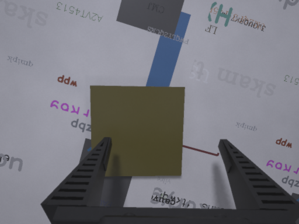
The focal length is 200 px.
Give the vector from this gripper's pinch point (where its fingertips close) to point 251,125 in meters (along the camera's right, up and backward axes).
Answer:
(0.066, 0.009, -0.025)

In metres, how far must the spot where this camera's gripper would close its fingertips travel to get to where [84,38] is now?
0.087

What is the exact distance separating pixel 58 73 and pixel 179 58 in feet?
0.276

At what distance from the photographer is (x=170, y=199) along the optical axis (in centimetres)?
15.7

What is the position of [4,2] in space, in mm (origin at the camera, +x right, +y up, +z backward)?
(-93, 71, -132)

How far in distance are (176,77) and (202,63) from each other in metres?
0.021

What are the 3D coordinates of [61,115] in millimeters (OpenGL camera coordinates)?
(-62, -3, -144)

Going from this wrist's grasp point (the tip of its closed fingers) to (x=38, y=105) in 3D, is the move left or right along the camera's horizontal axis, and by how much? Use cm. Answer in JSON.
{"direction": "left", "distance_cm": 8.7}

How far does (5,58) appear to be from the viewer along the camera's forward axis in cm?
13.7

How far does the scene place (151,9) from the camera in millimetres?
137

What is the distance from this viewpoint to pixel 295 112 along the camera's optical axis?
0.153 metres

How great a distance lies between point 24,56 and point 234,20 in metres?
0.144

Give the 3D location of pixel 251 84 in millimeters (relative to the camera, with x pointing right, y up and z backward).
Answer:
(74, 20, -148)

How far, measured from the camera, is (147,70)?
0.468ft

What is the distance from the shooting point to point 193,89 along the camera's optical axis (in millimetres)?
146

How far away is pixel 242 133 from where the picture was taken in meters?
0.153

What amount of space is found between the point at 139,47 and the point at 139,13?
22 mm

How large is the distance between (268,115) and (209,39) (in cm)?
7.2

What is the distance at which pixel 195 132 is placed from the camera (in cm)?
15.1

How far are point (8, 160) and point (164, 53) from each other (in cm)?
13.4

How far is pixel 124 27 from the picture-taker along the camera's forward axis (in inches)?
5.43
